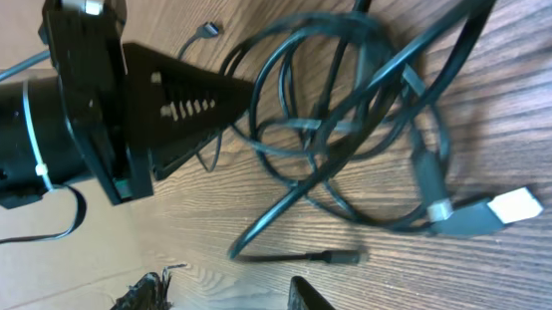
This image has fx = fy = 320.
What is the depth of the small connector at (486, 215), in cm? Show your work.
True span: about 1.6 cm
Edge pixels: (482, 199), (491, 232)
Span in pixels = sqrt((491 - 482)^2 + (232 - 199)^2) = 34 px
Distance = focal length * true span / span in pixels = 320 * 1.6 / 34 = 15.1 cm
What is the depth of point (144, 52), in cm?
17.2
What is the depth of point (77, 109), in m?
0.126
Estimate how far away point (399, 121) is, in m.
0.178
